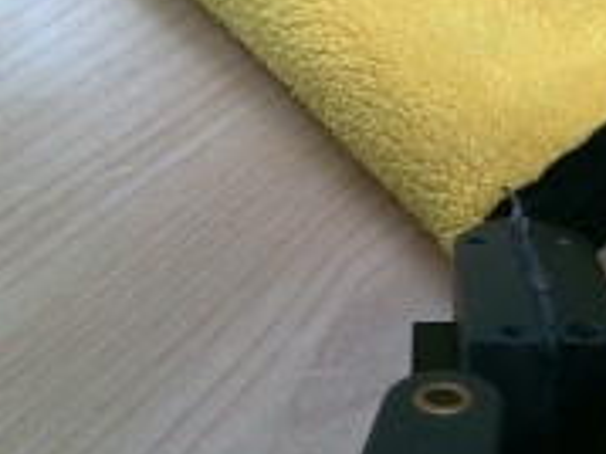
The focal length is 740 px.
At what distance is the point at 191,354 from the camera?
11.9cm

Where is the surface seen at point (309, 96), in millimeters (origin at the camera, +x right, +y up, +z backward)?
(2, 24, -140)

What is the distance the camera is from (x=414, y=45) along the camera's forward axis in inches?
5.29

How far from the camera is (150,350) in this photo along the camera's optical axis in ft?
0.40

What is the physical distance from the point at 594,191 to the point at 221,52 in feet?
0.27

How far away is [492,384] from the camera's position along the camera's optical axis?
7.6 cm

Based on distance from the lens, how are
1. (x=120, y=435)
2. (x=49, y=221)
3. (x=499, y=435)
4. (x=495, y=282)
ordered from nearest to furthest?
(x=499, y=435) → (x=495, y=282) → (x=120, y=435) → (x=49, y=221)

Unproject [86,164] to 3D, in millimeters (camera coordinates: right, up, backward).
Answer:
(-38, 11, -143)

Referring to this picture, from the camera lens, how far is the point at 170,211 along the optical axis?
0.14 m

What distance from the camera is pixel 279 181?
0.444ft

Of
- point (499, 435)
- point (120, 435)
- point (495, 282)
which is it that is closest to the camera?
point (499, 435)

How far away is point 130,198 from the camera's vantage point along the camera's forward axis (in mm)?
137

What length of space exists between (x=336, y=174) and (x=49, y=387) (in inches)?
2.28

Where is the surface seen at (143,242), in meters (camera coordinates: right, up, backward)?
(-0.026, -0.003, -0.132)

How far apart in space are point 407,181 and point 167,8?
0.253 ft

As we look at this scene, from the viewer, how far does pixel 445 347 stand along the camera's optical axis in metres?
0.09

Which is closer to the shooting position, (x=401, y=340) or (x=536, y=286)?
(x=536, y=286)

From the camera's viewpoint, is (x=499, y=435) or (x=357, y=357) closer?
(x=499, y=435)

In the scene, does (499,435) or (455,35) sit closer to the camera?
(499,435)

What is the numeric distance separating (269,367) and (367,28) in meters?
0.07

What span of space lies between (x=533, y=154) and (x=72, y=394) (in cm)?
7.9

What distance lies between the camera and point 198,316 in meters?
0.12

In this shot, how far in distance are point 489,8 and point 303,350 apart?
0.07m
